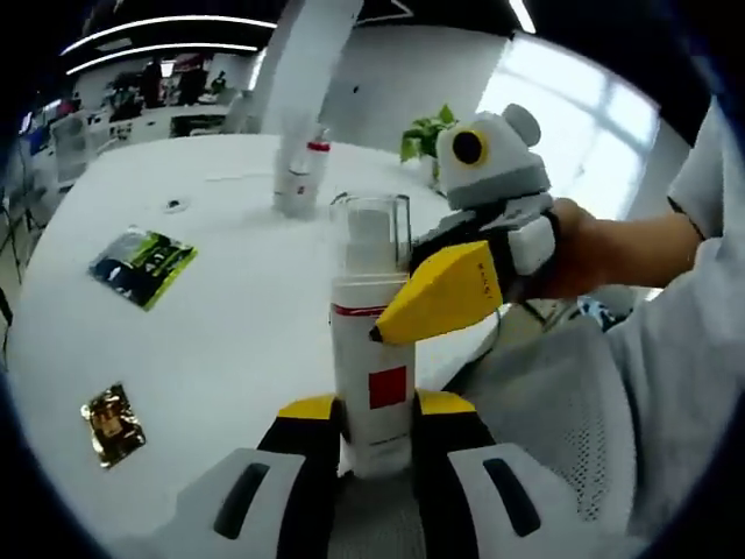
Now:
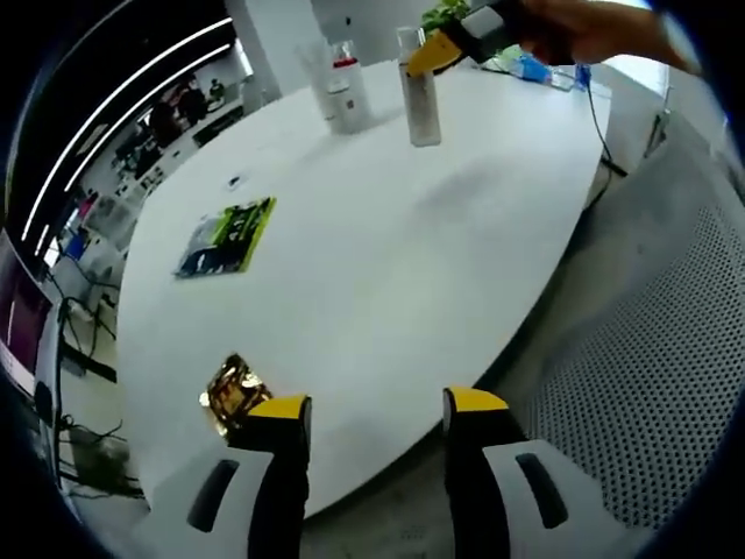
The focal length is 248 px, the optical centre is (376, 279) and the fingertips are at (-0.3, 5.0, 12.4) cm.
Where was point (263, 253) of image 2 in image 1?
[168, 301]
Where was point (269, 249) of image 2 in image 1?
[174, 300]
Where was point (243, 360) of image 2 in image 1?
[125, 396]
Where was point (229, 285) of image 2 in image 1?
[131, 315]
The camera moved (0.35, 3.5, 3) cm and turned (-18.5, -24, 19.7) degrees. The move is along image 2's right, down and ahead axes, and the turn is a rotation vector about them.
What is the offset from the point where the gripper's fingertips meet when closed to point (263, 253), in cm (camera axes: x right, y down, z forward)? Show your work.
Same point in image 1: (168, 301)
Lens distortion: too large to triangulate
Depth ≈ 23.9 cm
Right of the camera ≈ -11.9 cm
Down from the camera ≈ -2.8 cm
Offset = (right, down, depth) - fingertips = (-11.9, -2.8, 23.9) - (-0.3, 5.0, 12.4) = (-11.6, -7.8, 11.5) cm
Between the fingers? no
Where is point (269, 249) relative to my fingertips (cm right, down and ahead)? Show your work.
Same point in image 1: (174, 300)
Lens distortion: too large to triangulate
Depth ≈ 23.9 cm
Right of the camera ≈ -11.2 cm
Down from the camera ≈ -3.1 cm
Offset = (right, down, depth) - fingertips = (-11.2, -3.1, 23.9) - (-0.3, 5.0, 12.4) = (-10.9, -8.1, 11.5) cm
Between the fingers? no
